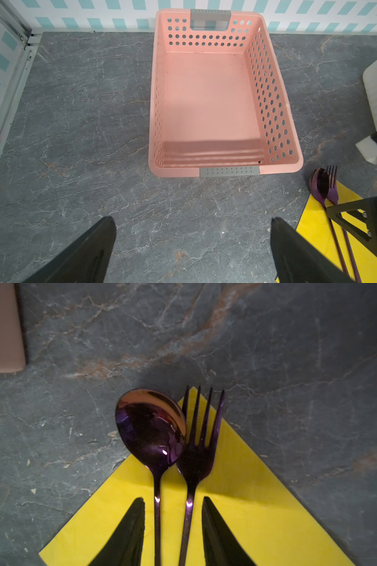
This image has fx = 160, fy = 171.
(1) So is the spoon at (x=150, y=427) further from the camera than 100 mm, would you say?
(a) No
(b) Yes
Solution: (a) No
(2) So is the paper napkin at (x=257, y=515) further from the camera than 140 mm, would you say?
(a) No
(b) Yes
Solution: (a) No
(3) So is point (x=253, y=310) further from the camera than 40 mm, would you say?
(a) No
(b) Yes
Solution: (b) Yes
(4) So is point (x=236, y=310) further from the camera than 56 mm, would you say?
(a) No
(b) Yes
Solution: (b) Yes
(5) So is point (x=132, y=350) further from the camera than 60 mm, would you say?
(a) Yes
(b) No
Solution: (a) Yes
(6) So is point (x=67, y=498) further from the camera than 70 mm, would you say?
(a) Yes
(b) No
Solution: (a) Yes
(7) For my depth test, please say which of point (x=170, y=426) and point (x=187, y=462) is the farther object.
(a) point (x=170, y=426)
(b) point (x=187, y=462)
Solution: (b) point (x=187, y=462)
